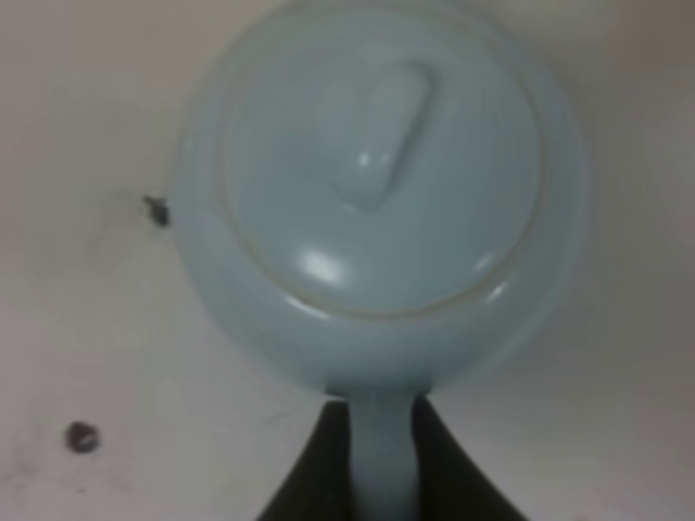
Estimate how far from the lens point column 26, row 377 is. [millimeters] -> 206 millimeters from the camera.
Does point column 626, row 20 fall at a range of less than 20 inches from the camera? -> Yes.
